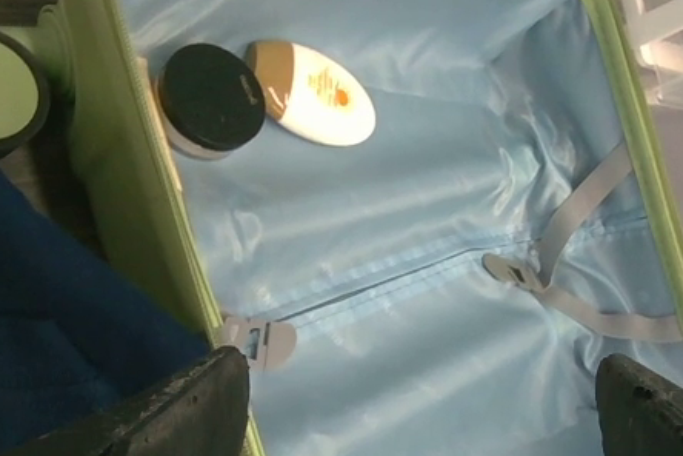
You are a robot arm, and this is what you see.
Compared with the jaws, the luggage @ x=451, y=251 is off to the right.
Only counting the approach direction, the luggage @ x=451, y=251 is forward of the fingertip plane by 0.268 meters.
